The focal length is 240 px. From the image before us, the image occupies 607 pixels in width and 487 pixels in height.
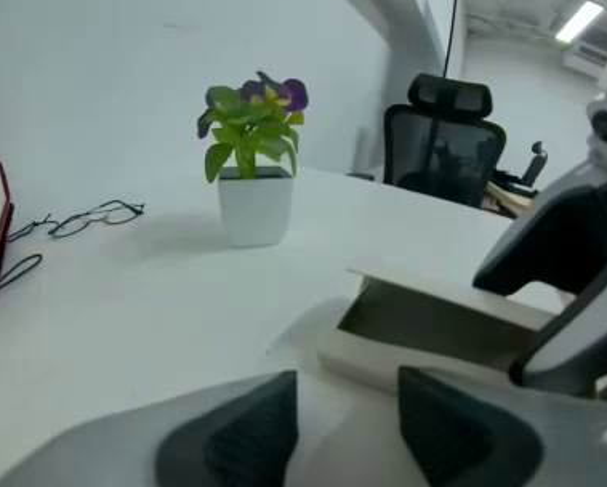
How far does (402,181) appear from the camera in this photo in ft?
3.071

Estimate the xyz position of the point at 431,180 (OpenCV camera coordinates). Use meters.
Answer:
(0.515, -0.265, 0.884)

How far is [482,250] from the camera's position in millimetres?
250

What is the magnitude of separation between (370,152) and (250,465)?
1219 millimetres

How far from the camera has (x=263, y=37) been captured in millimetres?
452

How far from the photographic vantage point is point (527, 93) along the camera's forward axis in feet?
6.480

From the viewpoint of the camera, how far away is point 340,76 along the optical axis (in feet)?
2.364

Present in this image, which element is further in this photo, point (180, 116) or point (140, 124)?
point (180, 116)

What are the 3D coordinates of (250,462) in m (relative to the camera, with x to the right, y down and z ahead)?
(-0.022, 0.079, 0.069)

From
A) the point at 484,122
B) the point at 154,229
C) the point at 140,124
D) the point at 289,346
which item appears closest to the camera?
the point at 289,346

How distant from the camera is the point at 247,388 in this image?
0.089 metres

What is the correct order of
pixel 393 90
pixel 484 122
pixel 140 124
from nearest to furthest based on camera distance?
pixel 140 124 → pixel 484 122 → pixel 393 90

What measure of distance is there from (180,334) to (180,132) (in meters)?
0.400

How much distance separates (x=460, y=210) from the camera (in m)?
0.386

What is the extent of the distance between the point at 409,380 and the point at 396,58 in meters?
1.408

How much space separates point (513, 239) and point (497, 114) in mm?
3525

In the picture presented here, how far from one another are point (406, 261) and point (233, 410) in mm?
198

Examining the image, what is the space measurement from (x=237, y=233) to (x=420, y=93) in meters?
0.961

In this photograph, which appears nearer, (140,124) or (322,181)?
(140,124)

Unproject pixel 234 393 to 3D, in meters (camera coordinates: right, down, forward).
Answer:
(-0.028, 0.058, 0.085)

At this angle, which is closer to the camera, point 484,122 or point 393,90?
point 484,122

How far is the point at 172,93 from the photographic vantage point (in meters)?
0.364

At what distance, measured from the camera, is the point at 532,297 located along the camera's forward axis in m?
0.177
